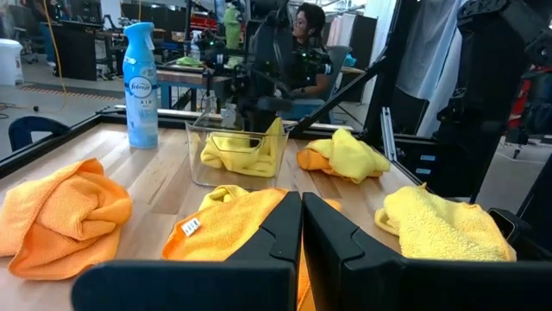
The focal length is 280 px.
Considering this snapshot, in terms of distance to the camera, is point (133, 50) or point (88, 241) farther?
point (133, 50)

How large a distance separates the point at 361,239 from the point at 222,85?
45.5 cm

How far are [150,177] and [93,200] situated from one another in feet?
0.505

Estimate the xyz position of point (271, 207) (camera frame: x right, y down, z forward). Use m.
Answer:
(-0.008, 0.059, 0.333)

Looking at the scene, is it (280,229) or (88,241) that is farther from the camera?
(88,241)

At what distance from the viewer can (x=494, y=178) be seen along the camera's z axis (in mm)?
3086

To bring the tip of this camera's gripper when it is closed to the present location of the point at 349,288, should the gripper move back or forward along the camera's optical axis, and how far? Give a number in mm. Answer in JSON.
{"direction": "back", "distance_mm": 51}

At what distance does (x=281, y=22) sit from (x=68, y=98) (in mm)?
4572

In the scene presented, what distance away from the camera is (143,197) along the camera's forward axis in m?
0.425

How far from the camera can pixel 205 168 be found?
0.493 metres

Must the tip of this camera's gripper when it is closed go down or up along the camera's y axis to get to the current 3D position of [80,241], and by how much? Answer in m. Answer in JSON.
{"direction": "down", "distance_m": 0.070}

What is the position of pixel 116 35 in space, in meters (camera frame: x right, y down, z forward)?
(-2.566, -1.940, 4.407)

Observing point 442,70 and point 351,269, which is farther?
point 442,70

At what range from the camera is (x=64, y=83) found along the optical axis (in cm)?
420.2

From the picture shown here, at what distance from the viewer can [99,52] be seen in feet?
14.842

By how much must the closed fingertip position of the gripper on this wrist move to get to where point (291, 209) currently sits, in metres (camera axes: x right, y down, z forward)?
(-0.006, -0.003, -0.023)

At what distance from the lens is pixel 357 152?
571mm

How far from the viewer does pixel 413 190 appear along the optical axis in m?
0.402

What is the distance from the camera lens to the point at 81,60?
4464 millimetres

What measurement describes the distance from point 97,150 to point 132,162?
0.098 m

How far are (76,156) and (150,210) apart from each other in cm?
24.6

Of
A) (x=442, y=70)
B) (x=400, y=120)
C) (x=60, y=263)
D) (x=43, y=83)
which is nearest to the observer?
(x=60, y=263)

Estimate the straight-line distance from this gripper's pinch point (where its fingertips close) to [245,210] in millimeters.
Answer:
250

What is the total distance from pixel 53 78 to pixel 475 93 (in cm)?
574.6

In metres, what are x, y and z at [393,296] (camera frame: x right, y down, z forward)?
(0.017, 0.021, 0.041)

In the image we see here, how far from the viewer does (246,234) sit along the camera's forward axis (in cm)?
30.8

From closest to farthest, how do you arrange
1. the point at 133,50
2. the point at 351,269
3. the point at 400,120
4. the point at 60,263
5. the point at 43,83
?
the point at 351,269
the point at 60,263
the point at 133,50
the point at 400,120
the point at 43,83
